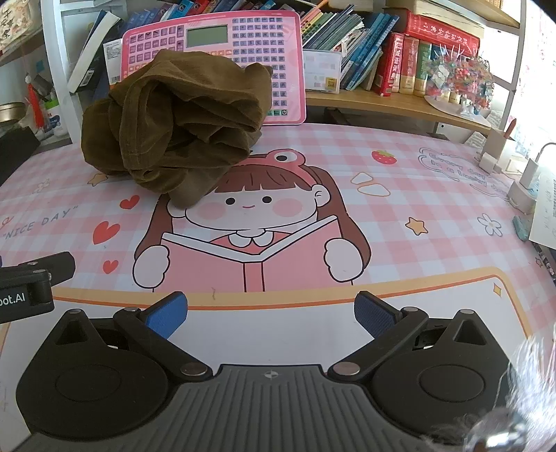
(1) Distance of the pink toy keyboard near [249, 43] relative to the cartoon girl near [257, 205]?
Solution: About 293 millimeters.
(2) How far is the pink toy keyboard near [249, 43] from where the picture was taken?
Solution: Looks like 340 millimeters.
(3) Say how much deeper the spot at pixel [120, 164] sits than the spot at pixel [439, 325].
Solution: by 186 millimeters
